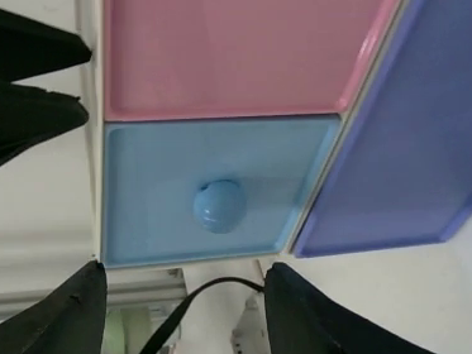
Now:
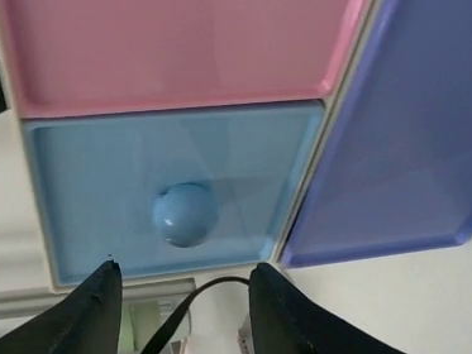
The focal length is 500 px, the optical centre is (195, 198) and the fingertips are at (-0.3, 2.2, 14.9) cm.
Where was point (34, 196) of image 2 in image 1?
[101, 188]
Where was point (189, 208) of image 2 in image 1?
[223, 201]
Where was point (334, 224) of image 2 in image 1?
[341, 219]
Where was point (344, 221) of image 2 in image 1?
[350, 217]
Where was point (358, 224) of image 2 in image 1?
[361, 219]
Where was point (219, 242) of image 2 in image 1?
[245, 231]
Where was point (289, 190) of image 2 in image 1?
[305, 188]
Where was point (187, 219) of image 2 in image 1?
[222, 210]
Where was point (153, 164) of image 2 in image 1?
[198, 163]
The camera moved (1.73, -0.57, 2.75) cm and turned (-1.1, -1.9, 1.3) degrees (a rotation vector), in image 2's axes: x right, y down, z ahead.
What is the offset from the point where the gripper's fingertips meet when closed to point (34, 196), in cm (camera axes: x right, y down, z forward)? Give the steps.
Match in image 1: (101, 188)
Lens distortion: small
Without the rotation = (101, 188) rotated by (1.1, 1.9, -1.3) degrees = (118, 180)
Disparity in x = 118 - 34 = 84 px
Pixels from centre = 118 - 195 = -77 px
Depth = (focal length * move right - pixels from centre * move ahead) / disparity = (500 * 1.73 - (-77) * 2.75) / 84 = (865 - (-211.75)) / 84 = 1076.75 / 84 = 12.8 cm
Right of the camera = (x - centre x) * depth / focal length = (34 - 195) * 12.8 / 500 = -4.1 cm
Down from the camera = (y - centre y) * depth / focal length = (196 - 198) * 12.8 / 500 = -0.1 cm
Offset = (right, down, depth) - fingertips = (-4.1, -0.1, 12.8) - (-0.3, 2.2, 14.9) = (-3.8, -2.3, -2.1) cm
Would the fingertips close on that exact spot? no
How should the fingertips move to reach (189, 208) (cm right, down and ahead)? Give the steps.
Match in image 1: (223, 201)
Lens distortion: small
Without the rotation = (223, 201) rotated by (1.1, 1.9, -1.3) degrees = (240, 191)
Disparity in x = 240 - 189 = 51 px
Pixels from centre = 240 - 195 = 45 px
Depth = (focal length * move right - pixels from centre * move ahead) / disparity = (500 * 1.73 - 45 * 2.75) / 51 = (865 - 123.75) / 51 = 741.25 / 51 = 14.5 cm
Right of the camera = (x - centre x) * depth / focal length = (189 - 195) * 14.5 / 500 = -0.2 cm
Down from the camera = (y - centre y) * depth / focal length = (208 - 198) * 14.5 / 500 = 0.3 cm
Offset = (right, down, depth) - fingertips = (-0.2, 0.3, 14.5) - (-0.3, 2.2, 14.9) = (0.1, -1.9, -0.4) cm
Would the fingertips close on that exact spot? maybe
